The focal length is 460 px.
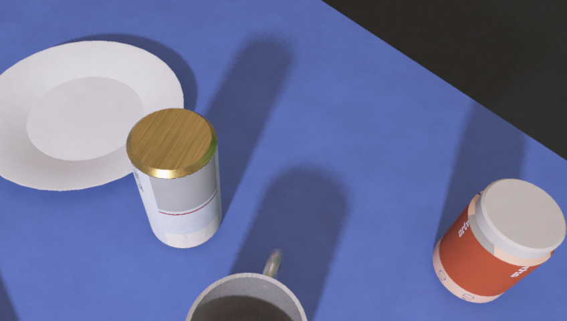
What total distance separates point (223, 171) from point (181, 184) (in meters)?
0.141

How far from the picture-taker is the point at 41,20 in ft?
1.909

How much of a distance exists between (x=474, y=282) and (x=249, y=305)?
7.26 inches

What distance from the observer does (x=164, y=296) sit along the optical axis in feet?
1.279

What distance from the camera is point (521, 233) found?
33.0 centimetres

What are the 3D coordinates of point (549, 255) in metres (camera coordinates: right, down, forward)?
(0.199, 0.071, 0.343)

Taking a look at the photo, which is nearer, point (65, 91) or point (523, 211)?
point (523, 211)

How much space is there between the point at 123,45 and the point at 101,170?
0.175 meters

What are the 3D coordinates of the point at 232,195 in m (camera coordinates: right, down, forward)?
(-0.051, 0.035, 0.453)

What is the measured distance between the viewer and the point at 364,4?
6.048 feet

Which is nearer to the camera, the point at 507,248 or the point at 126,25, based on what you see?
the point at 507,248

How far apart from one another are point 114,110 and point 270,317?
0.282 meters

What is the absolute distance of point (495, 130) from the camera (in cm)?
53.2

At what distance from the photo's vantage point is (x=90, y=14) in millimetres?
596

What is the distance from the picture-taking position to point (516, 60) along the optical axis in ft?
5.621

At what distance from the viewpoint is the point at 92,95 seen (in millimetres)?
510

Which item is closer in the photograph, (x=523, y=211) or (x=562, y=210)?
(x=523, y=211)
